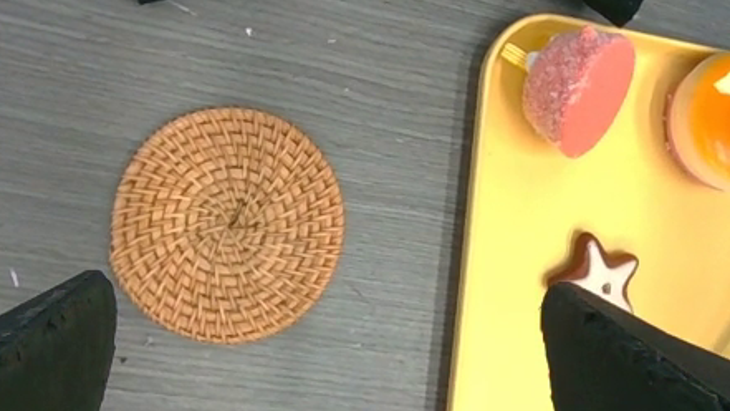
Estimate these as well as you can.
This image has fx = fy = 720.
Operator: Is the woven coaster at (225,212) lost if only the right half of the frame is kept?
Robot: Yes.
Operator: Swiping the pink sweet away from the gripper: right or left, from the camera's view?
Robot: Right.
